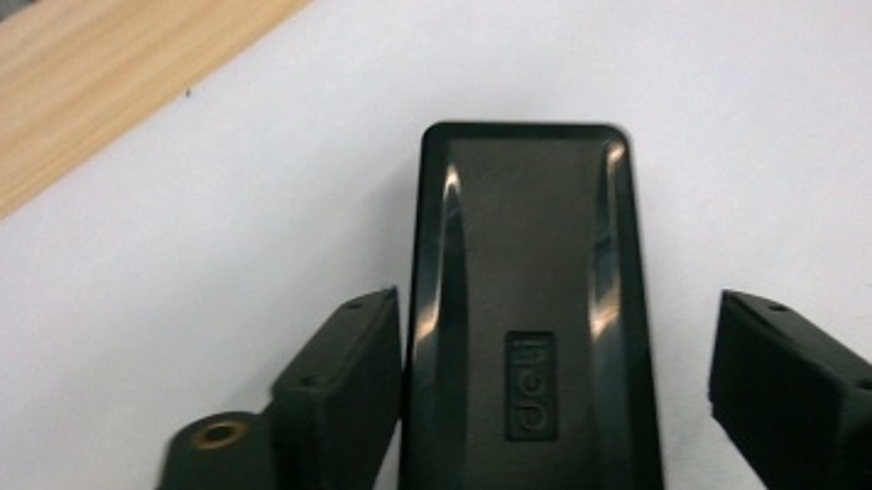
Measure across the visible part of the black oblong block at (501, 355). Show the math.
Physical size ≈ 4.7 cm
Edge pixels: (410, 355), (647, 355)
Apparent size = 647 - 410 = 237 px
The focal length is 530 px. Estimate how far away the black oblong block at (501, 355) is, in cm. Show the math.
Distance = focal length * physical size / apparent size = 530 * 4.7 / 237 = 10.5 cm
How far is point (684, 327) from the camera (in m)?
0.142
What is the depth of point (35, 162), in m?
0.156
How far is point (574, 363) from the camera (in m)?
0.106
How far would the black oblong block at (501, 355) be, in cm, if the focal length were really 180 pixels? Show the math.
Distance = focal length * physical size / apparent size = 180 * 4.7 / 237 = 3.6 cm
